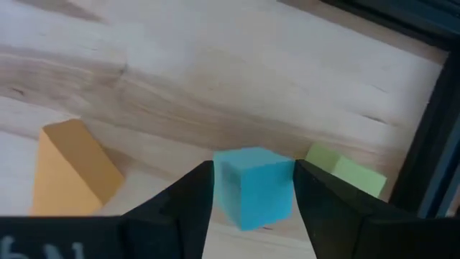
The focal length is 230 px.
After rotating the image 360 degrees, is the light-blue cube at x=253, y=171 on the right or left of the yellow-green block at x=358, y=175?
left
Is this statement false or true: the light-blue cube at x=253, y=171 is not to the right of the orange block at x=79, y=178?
false
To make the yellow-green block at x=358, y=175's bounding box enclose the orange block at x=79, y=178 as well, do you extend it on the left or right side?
left
